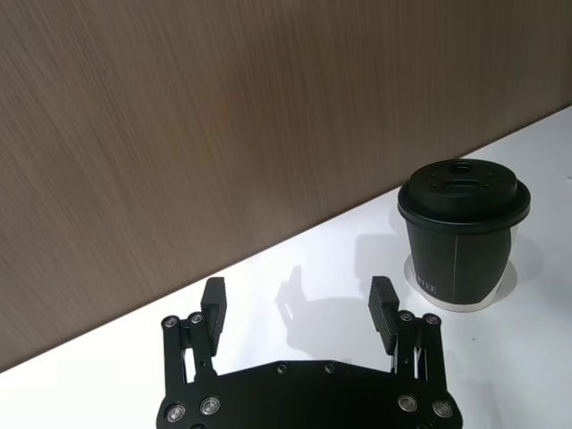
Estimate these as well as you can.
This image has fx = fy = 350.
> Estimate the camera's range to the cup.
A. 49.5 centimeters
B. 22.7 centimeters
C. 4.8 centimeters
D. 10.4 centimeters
B
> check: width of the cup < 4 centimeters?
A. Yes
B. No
B
